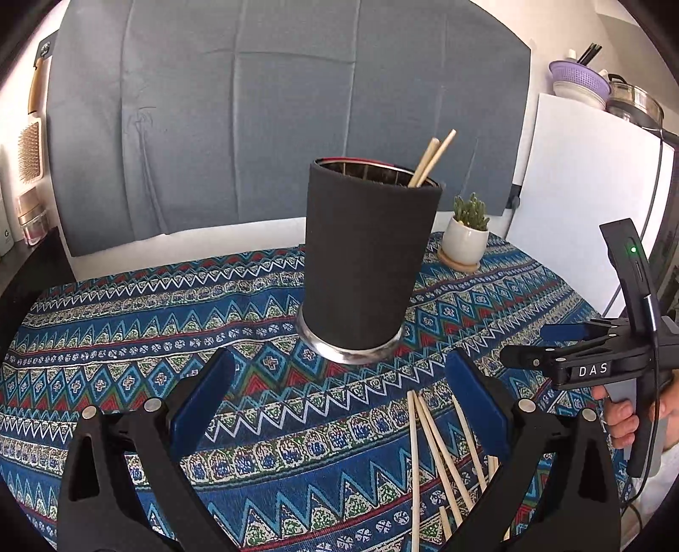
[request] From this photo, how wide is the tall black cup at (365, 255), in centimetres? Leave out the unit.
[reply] 9.4
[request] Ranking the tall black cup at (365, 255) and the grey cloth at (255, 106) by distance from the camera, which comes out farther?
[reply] grey cloth
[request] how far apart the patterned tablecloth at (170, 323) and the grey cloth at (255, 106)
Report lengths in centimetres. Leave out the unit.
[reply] 34.2
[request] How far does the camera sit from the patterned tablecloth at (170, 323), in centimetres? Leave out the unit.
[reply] 24.2
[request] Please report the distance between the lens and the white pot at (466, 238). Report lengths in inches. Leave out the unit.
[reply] 15.0
